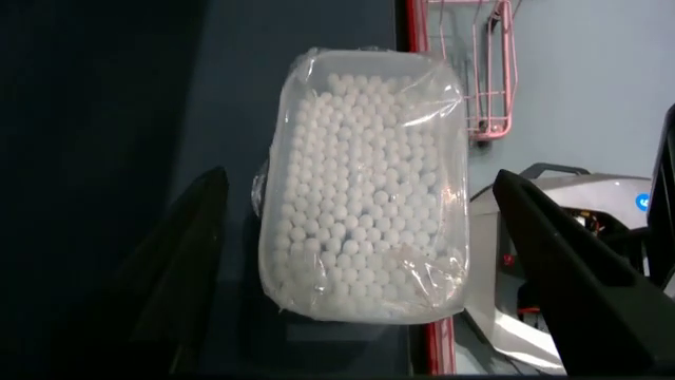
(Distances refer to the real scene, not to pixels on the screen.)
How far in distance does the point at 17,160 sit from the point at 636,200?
106.4cm

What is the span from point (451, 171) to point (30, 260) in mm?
235

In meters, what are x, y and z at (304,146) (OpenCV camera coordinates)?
(-0.010, -0.015, 0.105)

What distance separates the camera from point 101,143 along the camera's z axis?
21.9 cm

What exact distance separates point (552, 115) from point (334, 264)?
1.032 metres

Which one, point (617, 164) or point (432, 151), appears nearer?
point (432, 151)

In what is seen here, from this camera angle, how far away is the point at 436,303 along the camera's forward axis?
9.7 cm

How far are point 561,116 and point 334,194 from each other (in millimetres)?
1038

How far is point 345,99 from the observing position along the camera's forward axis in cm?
10.8

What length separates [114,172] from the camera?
0.691 feet

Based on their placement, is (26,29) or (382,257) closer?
(382,257)

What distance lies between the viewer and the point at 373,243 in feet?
0.320

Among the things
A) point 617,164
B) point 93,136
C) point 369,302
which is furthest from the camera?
point 617,164

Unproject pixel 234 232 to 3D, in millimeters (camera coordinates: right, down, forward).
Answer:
(-59, 21, 196)

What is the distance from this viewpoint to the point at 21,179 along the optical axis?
21.4 cm

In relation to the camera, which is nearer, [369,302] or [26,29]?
[369,302]

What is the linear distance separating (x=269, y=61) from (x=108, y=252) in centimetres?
15.1

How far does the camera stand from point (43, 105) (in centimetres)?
23.2

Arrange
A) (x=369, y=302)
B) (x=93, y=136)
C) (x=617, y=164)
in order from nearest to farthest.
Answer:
(x=369, y=302) → (x=93, y=136) → (x=617, y=164)

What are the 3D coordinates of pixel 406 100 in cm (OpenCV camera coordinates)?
(2.2, -3.0, 10.9)

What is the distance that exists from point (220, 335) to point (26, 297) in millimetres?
113

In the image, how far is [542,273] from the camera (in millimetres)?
96

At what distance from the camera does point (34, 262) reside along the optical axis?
197mm
